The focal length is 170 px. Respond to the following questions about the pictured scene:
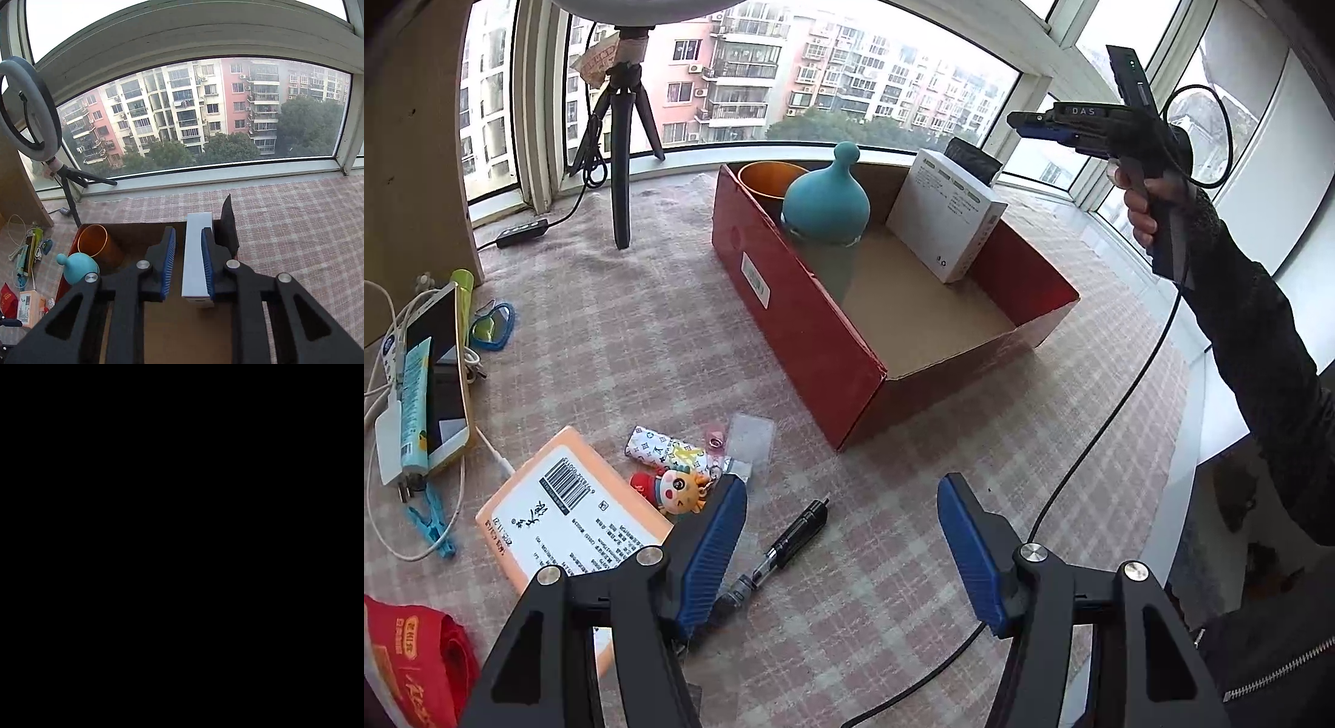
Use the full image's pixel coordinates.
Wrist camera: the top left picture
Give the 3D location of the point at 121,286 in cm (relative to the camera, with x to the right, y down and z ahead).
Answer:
(-2.8, 4.6, 6.3)

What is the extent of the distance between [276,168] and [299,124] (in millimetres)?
138

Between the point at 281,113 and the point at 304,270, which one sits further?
the point at 281,113

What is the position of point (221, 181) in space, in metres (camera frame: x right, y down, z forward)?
(0.101, -0.003, 0.434)

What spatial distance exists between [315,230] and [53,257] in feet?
2.09

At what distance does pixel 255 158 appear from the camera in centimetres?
44.6

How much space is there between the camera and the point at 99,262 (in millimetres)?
262

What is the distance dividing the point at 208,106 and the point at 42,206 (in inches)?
22.01

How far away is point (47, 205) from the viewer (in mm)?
516

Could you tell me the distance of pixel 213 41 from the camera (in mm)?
205

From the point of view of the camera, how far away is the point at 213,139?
0.42 m

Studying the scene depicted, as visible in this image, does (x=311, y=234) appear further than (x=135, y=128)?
No

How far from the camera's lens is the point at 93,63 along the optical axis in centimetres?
22.4

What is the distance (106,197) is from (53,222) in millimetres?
218

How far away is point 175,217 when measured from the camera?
0.39 metres

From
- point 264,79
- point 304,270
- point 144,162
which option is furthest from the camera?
point 144,162

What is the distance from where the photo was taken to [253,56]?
0.24m

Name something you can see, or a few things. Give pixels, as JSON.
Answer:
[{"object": "white box", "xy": [198, 252]}]
